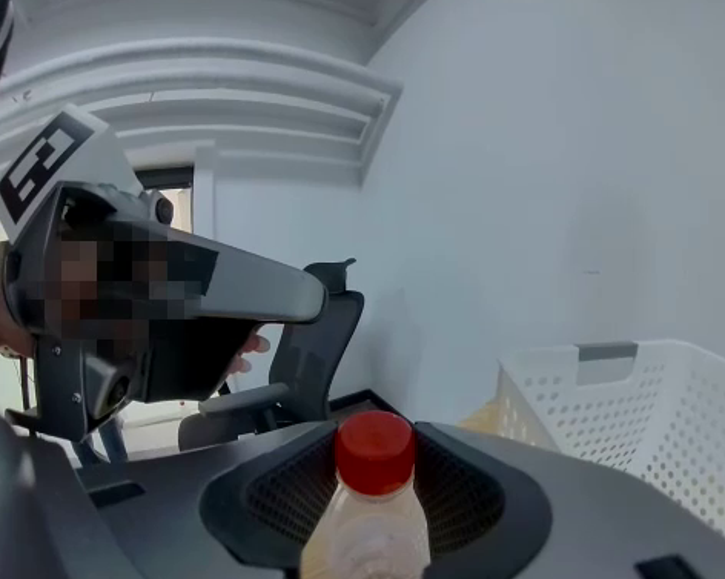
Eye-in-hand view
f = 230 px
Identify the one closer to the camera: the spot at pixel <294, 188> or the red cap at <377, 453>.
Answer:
The red cap at <377, 453>.
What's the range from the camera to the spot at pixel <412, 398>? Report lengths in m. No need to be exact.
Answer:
Approx. 1.24 metres.
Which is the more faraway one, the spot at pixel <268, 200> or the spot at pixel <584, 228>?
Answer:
The spot at pixel <268, 200>.
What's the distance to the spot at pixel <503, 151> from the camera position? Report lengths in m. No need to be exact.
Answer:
Approx. 0.66 metres.
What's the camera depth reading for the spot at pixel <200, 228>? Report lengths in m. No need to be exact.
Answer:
Approx. 1.12 metres.
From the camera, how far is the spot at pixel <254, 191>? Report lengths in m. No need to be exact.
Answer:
Approx. 1.24 metres.
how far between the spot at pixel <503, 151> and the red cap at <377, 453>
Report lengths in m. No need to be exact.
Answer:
Approx. 0.92 metres.
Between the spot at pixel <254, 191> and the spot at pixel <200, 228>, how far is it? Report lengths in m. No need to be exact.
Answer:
Approx. 0.36 metres.
